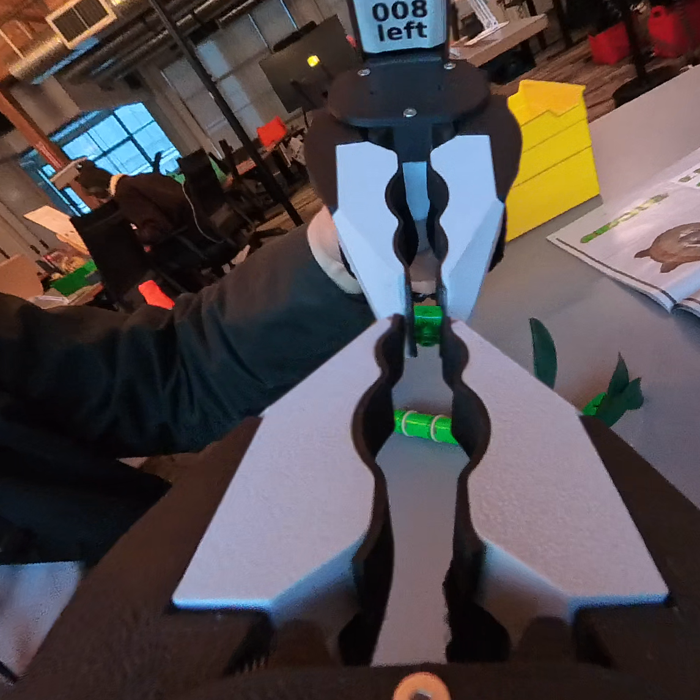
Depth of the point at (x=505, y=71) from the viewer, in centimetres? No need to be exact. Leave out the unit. 168
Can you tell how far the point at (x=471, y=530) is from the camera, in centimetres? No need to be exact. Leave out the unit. 7
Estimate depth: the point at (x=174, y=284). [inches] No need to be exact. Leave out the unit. 118
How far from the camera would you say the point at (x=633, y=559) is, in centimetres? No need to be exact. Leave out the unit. 6
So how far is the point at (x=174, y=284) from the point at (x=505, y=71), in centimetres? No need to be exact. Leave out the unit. 208
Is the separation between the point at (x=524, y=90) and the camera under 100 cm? Yes.
